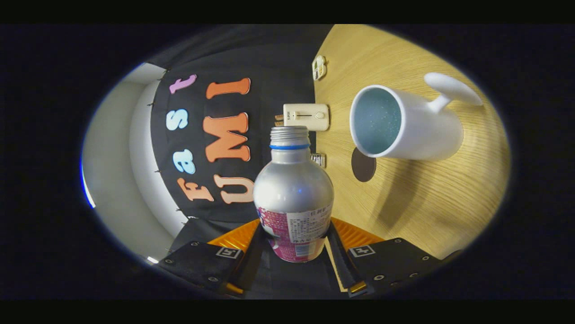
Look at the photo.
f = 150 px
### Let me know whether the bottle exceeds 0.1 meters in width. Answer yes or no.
no

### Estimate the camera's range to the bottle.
0.097 meters

